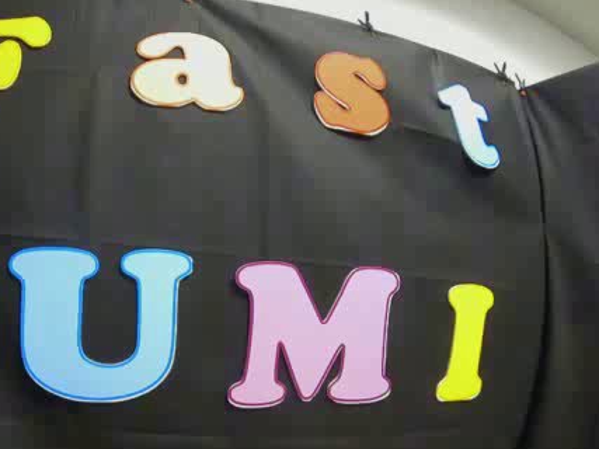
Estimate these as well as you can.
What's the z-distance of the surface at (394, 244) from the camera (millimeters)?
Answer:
982 mm
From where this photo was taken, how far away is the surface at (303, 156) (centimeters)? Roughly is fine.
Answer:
95 cm
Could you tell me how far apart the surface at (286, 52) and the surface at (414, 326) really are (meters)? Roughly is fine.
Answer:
0.74 m
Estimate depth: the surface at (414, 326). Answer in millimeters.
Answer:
962 mm
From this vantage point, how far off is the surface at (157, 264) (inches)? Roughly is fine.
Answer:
31 in
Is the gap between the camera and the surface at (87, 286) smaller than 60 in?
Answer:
Yes
